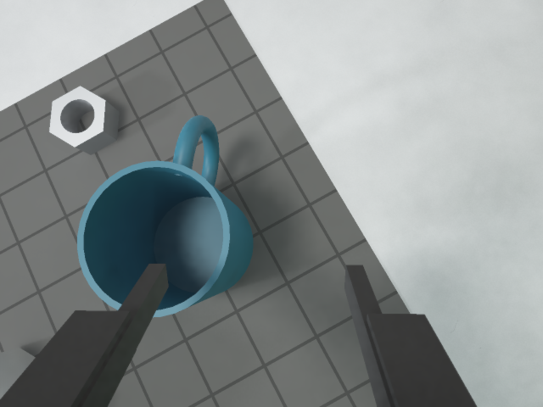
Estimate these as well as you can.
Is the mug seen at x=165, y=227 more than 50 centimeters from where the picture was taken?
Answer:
No.
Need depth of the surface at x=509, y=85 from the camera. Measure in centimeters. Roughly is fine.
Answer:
The camera is 26 centimeters from the surface at x=509, y=85.
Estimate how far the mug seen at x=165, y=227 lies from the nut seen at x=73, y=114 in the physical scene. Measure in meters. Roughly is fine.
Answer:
0.11 meters or so.
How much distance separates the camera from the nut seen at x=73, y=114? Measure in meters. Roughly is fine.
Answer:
Estimated at 0.27 meters.
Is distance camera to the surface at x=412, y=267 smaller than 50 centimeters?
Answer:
Yes.
